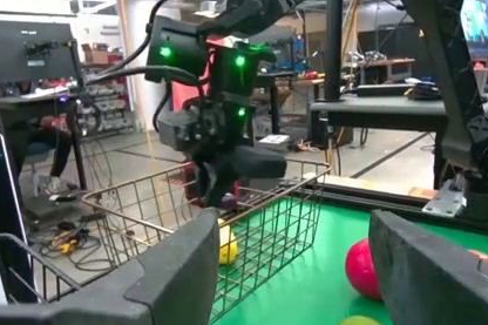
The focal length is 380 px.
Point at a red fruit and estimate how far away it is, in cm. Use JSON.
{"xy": [358, 265], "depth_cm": 42.2}
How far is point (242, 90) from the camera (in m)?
0.452
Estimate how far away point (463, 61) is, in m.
0.516
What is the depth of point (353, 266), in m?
0.427
